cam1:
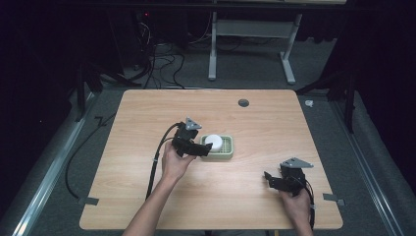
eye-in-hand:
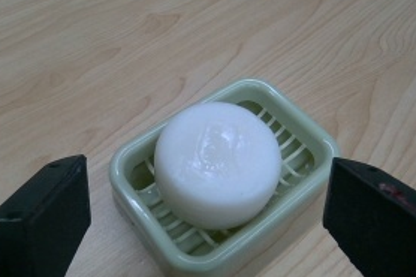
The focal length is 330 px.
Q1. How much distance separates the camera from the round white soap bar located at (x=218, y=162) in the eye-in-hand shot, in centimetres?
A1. 15.7cm

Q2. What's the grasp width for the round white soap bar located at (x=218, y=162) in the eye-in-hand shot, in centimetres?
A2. 6.2cm

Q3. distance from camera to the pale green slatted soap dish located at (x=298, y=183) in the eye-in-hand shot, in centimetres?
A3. 18.0cm

